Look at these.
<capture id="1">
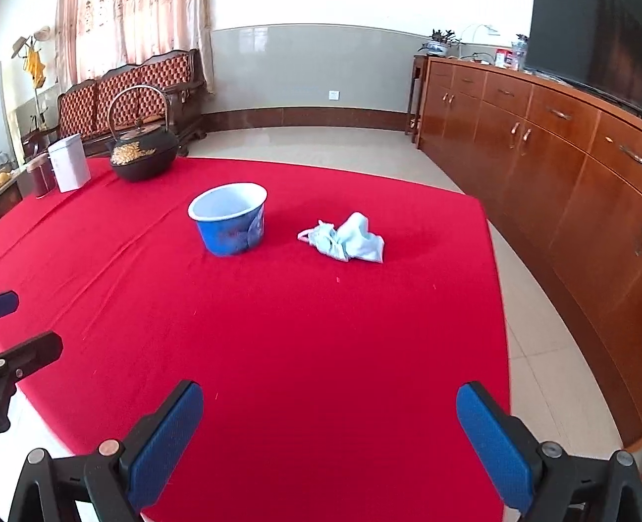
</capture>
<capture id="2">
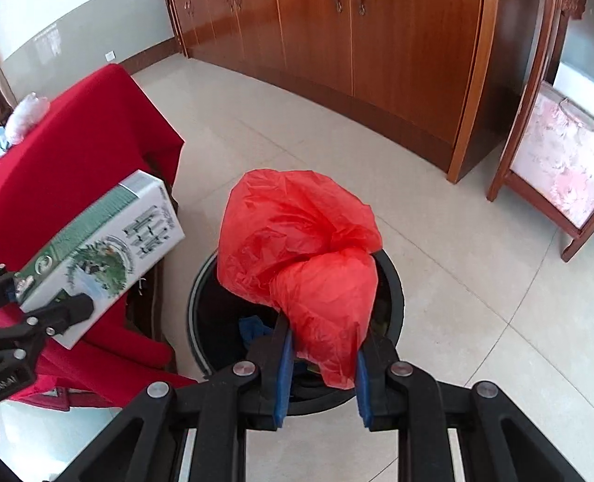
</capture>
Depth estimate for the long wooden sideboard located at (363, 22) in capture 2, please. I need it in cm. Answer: 60.4 centimeters, roughly.
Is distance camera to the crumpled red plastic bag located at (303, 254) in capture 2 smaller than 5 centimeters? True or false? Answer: false
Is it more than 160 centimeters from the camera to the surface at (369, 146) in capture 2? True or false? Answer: false
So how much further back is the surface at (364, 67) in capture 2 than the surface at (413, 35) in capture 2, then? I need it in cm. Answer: Depth difference is 20.3 centimeters.
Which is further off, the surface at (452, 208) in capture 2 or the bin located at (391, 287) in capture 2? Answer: I think the surface at (452, 208) in capture 2.
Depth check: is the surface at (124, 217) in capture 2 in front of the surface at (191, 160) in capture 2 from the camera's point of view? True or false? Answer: true
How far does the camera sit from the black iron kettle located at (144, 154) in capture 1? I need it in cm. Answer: Roughly 47.1 centimeters.
